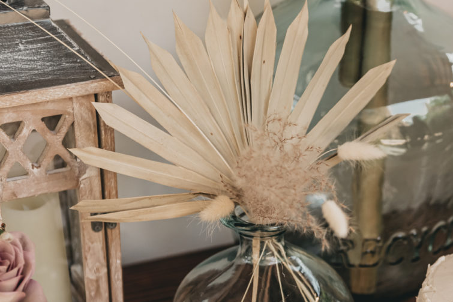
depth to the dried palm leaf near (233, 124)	929 millimetres
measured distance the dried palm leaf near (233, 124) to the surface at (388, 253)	240 millimetres
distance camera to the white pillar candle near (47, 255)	1001 millimetres
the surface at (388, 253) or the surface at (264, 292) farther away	the surface at (388, 253)
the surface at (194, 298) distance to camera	965 millimetres
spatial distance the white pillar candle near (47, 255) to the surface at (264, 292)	189 millimetres
